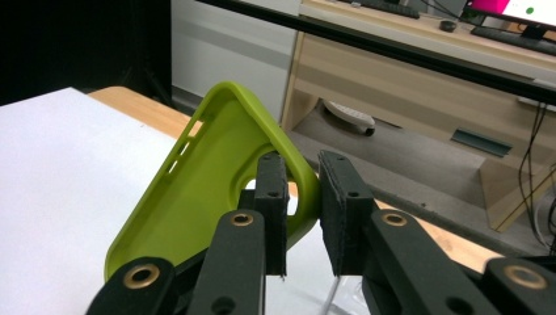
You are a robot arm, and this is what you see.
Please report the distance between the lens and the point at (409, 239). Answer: 6.1 centimetres.
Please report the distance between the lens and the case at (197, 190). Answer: 14.0 centimetres.
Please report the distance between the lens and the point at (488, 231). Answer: 135.3 centimetres.
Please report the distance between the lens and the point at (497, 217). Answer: 136.5 centimetres.
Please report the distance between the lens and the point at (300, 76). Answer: 145.2 centimetres.
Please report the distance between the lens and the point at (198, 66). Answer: 167.6 centimetres.
